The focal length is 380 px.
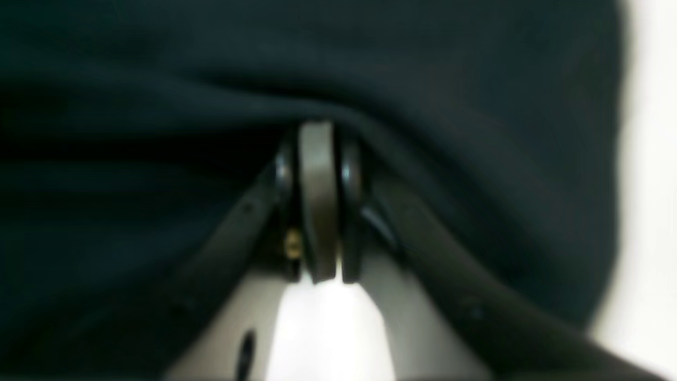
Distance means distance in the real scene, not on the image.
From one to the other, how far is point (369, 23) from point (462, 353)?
0.112 meters

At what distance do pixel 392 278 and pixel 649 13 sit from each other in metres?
0.139

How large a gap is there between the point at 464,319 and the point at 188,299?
41 mm

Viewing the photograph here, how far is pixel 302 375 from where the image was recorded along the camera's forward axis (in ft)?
0.458

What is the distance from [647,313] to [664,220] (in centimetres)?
3.4

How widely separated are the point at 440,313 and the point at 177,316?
0.126 feet

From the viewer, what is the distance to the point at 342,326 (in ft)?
0.457

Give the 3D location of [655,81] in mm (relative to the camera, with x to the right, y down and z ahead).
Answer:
(112, -38, 133)

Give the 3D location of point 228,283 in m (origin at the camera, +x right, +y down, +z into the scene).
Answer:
(-0.018, 0.015, 0.061)

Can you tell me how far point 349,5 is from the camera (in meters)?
0.129

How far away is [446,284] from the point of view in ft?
0.203

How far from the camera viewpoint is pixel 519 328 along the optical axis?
54 mm

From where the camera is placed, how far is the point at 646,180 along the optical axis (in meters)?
0.135

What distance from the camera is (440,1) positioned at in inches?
5.10

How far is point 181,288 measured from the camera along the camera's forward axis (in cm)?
6.0

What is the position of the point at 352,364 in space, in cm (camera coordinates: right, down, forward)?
(0.5, 6.4, 14.0)

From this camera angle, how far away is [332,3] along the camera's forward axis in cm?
12.9

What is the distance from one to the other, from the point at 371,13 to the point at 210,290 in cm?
10.9
